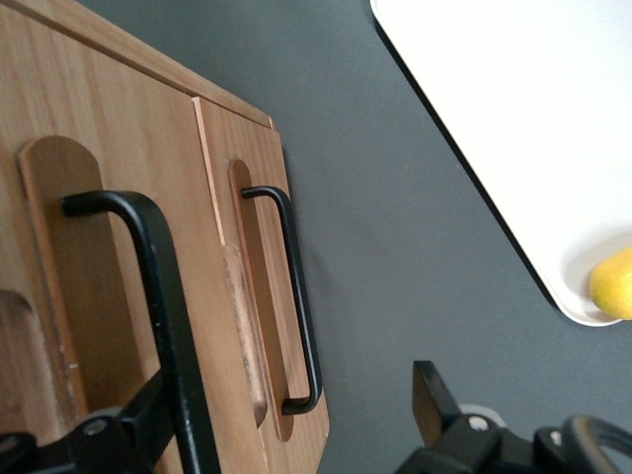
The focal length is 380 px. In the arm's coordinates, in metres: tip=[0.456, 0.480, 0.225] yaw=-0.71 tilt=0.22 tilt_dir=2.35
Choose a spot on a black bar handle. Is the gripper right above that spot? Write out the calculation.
Black bar handle: at (292, 405)
Where the gripper would land: (365, 262)
Offset right in the picture ≈ -0.039 m
Offset up in the picture ≈ -0.084 m
Picture right, in the arm's axes = (cos(yaw), sin(yaw)) = (cos(-0.71), sin(-0.71)) = (0.758, -0.652)
Picture up, in the arm's axes = (-sin(yaw), cos(yaw)) = (0.652, 0.758)
Move = offset right × picture right + offset up × picture up = -0.039 × (0.758, -0.652) + (-0.084) × (0.652, 0.758) = (-0.084, -0.038) m
Target = tip + move = (0.456, 0.480) + (-0.084, -0.038) = (0.372, 0.442) m
Distance to move = √((-0.084)² + (-0.038)²) = 0.092 m
Lined up (within 0.02 m)? 0.092 ≥ 0.02, so no
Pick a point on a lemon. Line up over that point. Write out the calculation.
Lemon: at (610, 276)
Where the gripper would land: (365, 262)
Offset right in the picture ≈ 0.205 m
Offset up in the picture ≈ -0.002 m
Picture right, in the arm's axes = (cos(yaw), sin(yaw)) = (cos(-0.71), sin(-0.71)) = (0.758, -0.652)
Picture up, in the arm's axes = (-sin(yaw), cos(yaw)) = (0.652, 0.758)
Move = offset right × picture right + offset up × picture up = 0.205 × (0.758, -0.652) + (-0.002) × (0.652, 0.758) = (0.154, -0.135) m
Target = tip + move = (0.456, 0.480) + (0.154, -0.135) = (0.610, 0.345) m
Distance to move = √(0.154² + (-0.135)²) = 0.205 m
Already lined up (within 0.02 m)? 0.205 ≥ 0.02, so no
